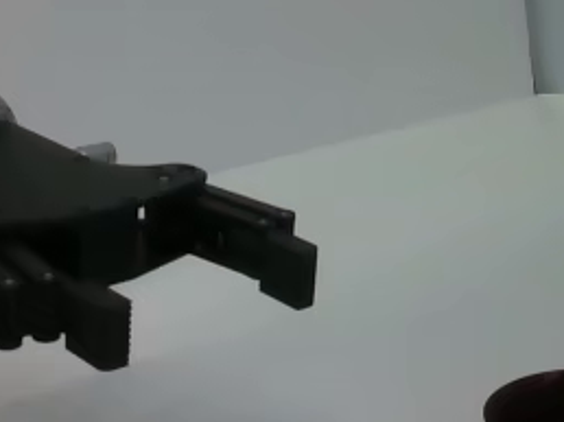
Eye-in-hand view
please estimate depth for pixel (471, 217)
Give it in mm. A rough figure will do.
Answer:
Estimated at 729 millimeters.
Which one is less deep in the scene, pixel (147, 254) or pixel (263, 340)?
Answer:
It looks like pixel (147, 254) is nearer.
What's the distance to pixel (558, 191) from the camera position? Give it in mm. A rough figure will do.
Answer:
It's roughly 748 millimeters from the lens.
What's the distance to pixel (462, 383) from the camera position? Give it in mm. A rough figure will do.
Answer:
I'd estimate 525 millimeters.
